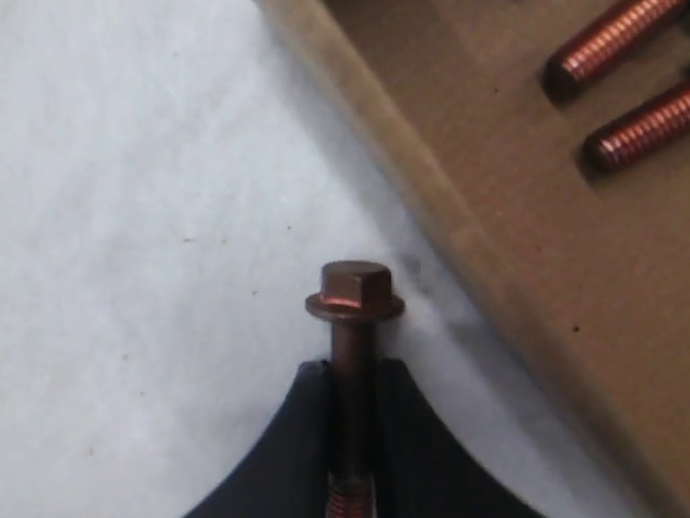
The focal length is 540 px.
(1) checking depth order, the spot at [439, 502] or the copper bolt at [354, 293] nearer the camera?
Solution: The spot at [439, 502] is in front.
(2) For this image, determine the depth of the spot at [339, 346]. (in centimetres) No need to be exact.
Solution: Its depth is about 11 centimetres.
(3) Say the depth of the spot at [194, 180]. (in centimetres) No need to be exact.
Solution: Maybe 11 centimetres.
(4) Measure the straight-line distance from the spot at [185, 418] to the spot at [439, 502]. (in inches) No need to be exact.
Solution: It comes to 3 inches.
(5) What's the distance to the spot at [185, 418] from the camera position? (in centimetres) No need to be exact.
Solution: That's 12 centimetres.
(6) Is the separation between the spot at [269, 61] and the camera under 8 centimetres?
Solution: No
